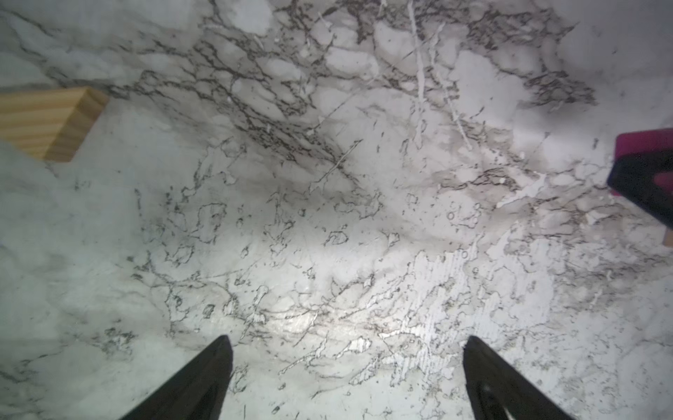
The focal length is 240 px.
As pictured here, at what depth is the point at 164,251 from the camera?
0.136 m

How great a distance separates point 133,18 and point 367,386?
25.2 cm

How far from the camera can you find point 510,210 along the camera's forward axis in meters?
0.180

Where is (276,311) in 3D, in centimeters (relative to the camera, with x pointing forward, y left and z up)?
(15.3, 4.5, -5.9)

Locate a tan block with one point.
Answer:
[47, 123]

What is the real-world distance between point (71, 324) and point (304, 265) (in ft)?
0.430

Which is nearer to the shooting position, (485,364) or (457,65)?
(485,364)

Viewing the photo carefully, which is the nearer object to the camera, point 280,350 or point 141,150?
point 141,150

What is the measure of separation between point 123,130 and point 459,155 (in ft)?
0.667

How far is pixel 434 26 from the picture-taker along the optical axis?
5.99 inches

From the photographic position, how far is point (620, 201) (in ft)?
0.659

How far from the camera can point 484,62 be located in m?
0.162

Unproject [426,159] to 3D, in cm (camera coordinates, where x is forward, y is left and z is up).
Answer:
(16.2, -5.5, 3.6)

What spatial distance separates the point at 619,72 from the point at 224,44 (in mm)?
289

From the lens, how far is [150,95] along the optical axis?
0.126 metres

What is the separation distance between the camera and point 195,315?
144 millimetres

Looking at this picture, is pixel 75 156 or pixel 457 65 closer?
pixel 75 156

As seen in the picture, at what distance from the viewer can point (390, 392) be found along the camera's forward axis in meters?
0.177
